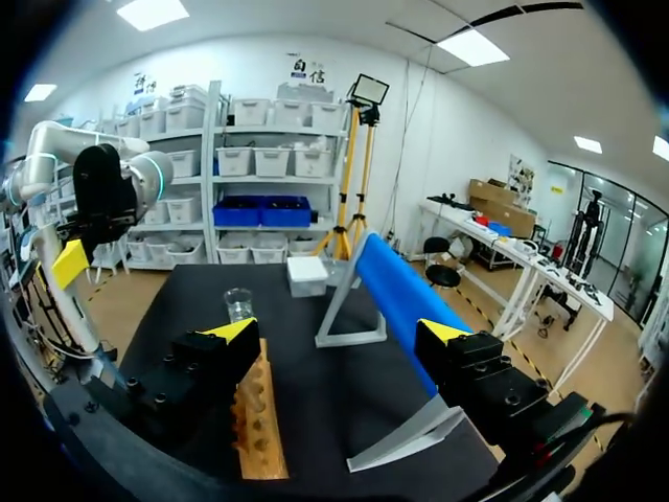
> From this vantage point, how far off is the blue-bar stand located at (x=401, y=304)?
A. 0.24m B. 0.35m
A.
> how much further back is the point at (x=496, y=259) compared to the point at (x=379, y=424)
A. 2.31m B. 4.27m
A.
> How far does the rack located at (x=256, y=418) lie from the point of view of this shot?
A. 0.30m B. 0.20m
B.
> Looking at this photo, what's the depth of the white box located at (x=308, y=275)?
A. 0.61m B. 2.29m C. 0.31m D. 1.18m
A.
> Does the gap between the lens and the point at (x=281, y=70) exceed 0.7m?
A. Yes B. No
A.
